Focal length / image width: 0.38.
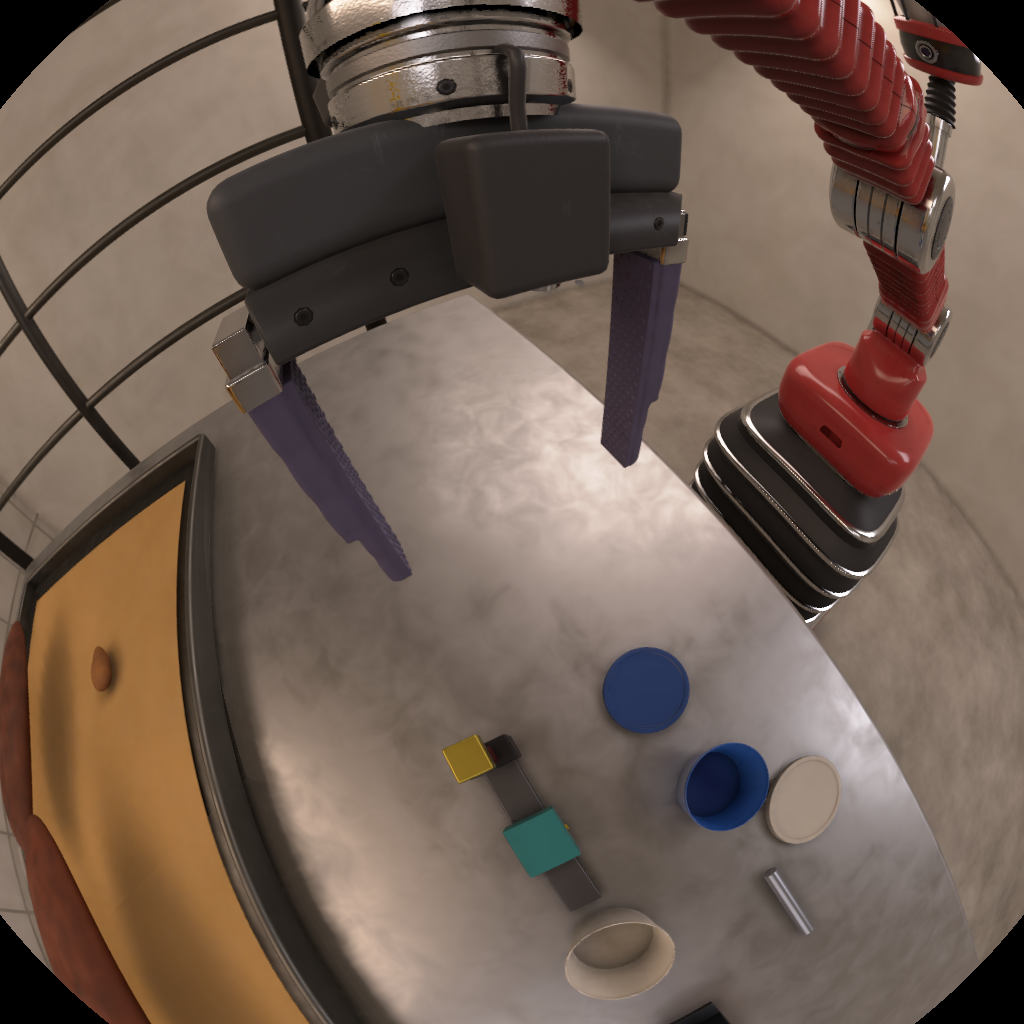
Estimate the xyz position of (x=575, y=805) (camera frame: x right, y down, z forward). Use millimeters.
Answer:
(63, 289, 309)

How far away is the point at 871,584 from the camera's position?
1.081 meters

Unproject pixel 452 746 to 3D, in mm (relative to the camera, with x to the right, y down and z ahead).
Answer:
(-41, 161, 235)

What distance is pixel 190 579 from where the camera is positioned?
1.434 ft

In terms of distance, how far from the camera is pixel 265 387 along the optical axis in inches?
3.45

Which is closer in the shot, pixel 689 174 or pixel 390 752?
pixel 390 752

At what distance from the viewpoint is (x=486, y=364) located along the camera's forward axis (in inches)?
28.20

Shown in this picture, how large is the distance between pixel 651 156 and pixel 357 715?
49.6 centimetres

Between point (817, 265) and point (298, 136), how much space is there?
8.206ft

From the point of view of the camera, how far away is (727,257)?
2002 millimetres

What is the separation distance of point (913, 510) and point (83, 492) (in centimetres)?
492.0

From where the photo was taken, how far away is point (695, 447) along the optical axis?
5.069 feet

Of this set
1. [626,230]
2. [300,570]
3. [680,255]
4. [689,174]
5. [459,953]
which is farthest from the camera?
[689,174]

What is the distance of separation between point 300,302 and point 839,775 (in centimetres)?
57.1

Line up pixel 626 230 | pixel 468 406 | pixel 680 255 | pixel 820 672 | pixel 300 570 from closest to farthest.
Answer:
pixel 626 230, pixel 680 255, pixel 820 672, pixel 300 570, pixel 468 406

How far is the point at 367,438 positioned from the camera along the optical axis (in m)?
0.630

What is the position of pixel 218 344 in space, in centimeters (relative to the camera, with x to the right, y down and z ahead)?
(-7.4, -4.2, 7.3)

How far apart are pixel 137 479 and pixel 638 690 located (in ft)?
3.388

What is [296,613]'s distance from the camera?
1.493ft

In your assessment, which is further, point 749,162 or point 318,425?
point 749,162

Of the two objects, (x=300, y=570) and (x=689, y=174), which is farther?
(x=689, y=174)

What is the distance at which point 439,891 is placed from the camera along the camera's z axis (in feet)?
0.851

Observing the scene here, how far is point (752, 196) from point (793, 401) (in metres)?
2.193
